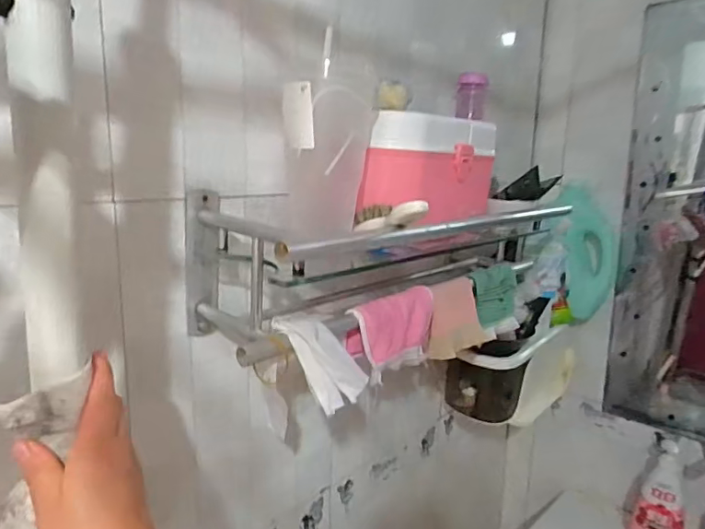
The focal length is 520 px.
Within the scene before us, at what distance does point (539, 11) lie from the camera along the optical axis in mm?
1072

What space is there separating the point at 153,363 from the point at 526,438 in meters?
0.93

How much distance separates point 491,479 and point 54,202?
1210mm

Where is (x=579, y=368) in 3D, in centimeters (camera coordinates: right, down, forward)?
(46.5, 21.2, 107.1)

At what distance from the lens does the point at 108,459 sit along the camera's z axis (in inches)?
13.30

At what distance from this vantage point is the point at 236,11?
0.56 metres

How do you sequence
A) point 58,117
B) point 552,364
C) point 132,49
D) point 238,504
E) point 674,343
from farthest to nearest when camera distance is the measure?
1. point 674,343
2. point 552,364
3. point 238,504
4. point 132,49
5. point 58,117

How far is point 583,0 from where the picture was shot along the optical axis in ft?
3.27

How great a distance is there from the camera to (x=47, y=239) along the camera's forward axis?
0.32m

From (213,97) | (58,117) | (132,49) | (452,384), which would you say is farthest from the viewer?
(452,384)

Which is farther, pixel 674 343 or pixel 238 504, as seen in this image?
pixel 674 343

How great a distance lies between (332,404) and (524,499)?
0.94 m

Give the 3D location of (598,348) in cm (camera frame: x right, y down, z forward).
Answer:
(49.2, 16.8, 104.4)

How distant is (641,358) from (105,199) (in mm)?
1996

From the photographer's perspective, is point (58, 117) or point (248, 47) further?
point (248, 47)

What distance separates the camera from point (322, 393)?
0.49 metres

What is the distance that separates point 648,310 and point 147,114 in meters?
1.88

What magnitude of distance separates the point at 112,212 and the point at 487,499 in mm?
1120

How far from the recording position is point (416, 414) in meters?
0.95

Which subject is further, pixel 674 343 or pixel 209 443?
pixel 674 343

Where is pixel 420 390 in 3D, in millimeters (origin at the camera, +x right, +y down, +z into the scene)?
(120, 223, 928)

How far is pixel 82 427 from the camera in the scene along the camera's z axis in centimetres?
34.1

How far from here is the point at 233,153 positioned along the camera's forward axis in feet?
1.94
